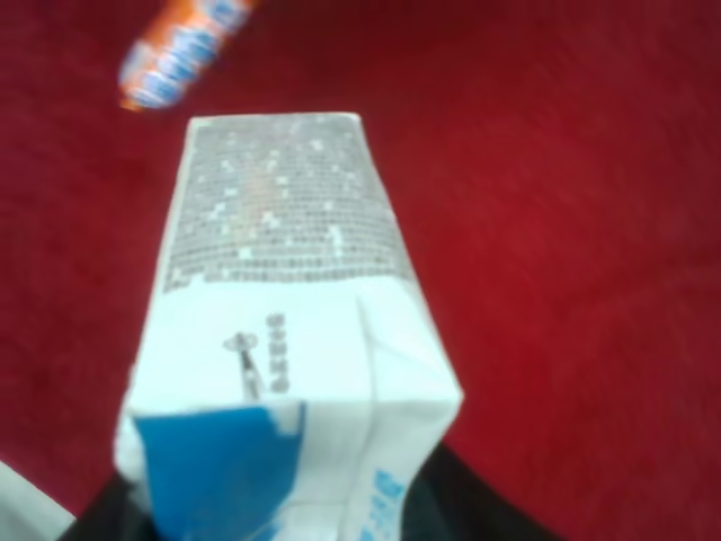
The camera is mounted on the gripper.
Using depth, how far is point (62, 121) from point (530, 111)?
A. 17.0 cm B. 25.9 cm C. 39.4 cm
B.
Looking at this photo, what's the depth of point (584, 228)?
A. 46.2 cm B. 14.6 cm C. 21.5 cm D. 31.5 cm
D.
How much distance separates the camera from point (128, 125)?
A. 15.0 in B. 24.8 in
A.
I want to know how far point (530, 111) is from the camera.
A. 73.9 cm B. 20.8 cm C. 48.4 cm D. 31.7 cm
D.
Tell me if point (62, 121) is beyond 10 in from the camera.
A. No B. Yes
B.
